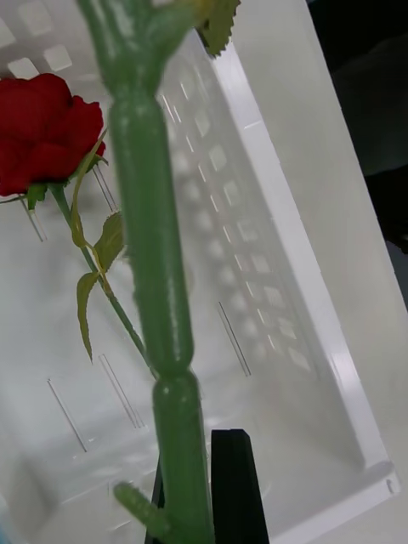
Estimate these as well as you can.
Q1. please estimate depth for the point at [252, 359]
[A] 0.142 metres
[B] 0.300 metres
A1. B

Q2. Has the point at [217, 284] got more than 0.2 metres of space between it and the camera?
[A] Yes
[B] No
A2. A

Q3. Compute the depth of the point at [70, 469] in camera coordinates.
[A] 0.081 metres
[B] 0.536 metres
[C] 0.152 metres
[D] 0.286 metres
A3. D

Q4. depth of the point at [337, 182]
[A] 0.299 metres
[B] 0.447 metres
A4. A

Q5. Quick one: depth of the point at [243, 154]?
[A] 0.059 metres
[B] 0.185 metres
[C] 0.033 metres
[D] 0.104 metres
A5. B

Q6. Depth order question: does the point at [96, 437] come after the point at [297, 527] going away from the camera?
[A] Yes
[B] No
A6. A

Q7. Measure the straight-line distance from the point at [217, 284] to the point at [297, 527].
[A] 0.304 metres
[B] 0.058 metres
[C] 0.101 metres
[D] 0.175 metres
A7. D

